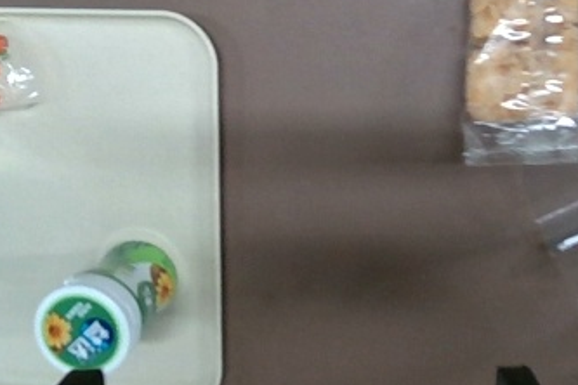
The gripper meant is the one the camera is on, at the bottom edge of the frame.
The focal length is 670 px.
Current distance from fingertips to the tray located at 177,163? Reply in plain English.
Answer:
Measured from the fingertips, the tray located at 177,163 is 0.292 meters away.
